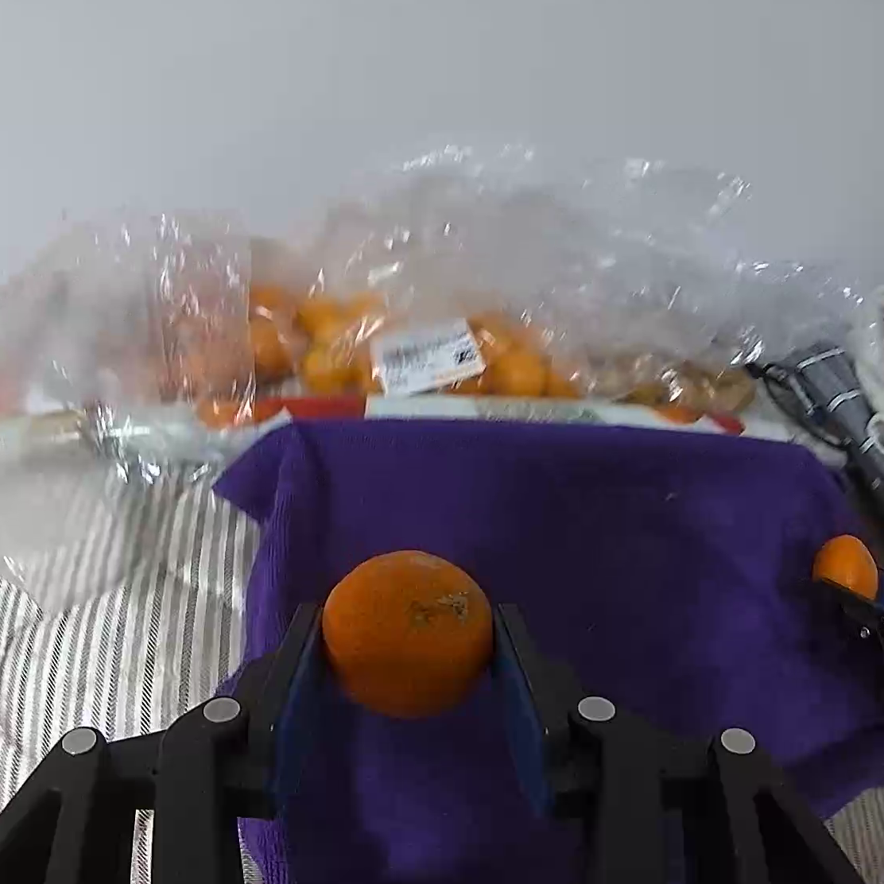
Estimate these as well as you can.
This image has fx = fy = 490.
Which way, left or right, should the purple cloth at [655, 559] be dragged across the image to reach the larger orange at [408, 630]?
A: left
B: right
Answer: A
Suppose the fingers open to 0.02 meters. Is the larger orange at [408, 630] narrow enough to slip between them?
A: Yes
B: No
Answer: B
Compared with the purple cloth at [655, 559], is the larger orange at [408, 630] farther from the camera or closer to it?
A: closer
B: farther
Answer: A
